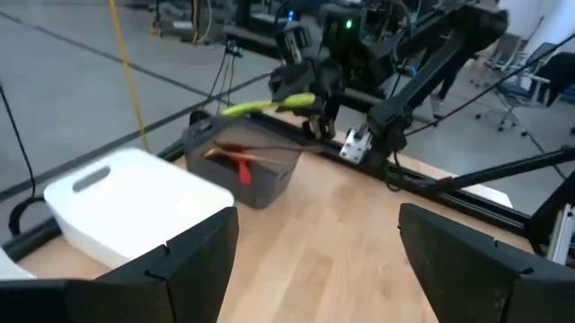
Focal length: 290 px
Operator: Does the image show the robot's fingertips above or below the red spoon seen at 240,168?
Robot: The robot's fingertips appear below the red spoon seen at 240,168 in the image.
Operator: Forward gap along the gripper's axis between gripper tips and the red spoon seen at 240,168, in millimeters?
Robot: About 381 millimeters along the axis.
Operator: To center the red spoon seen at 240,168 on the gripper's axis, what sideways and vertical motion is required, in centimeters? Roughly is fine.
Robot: It's 10 centimeters left and 13 centimeters down in the gripper's frame.
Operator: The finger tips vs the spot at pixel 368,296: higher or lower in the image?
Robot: The finger tips are higher in the image.
